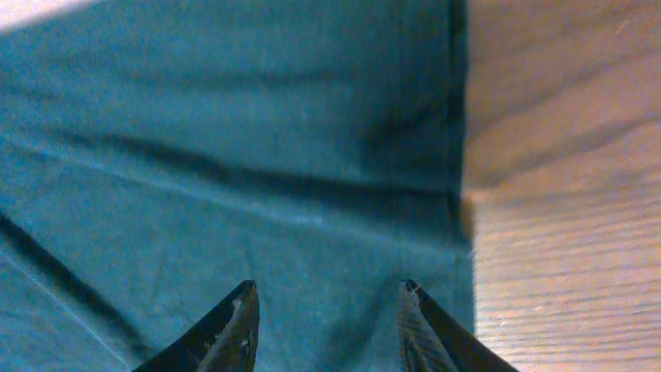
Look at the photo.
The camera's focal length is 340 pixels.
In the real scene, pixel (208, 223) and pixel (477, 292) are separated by fourteen centimetres, point to point.
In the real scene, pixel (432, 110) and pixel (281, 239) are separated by nine centimetres, point to point.
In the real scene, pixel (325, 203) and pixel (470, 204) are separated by six centimetres, point to point.
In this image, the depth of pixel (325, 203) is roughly sixteen centimetres.
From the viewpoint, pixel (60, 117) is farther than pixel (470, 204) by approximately five centimetres.
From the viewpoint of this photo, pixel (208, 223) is eighteen centimetres away.
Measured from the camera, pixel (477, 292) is fifteen centimetres away.
